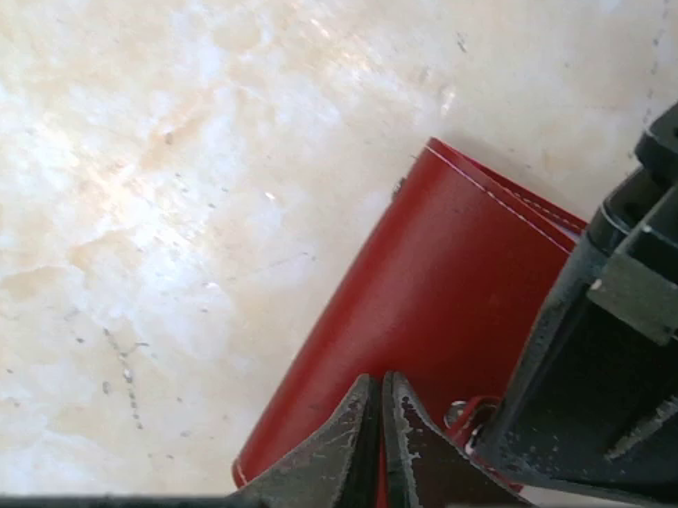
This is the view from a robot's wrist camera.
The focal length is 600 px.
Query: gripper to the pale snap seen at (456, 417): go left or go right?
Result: Right.
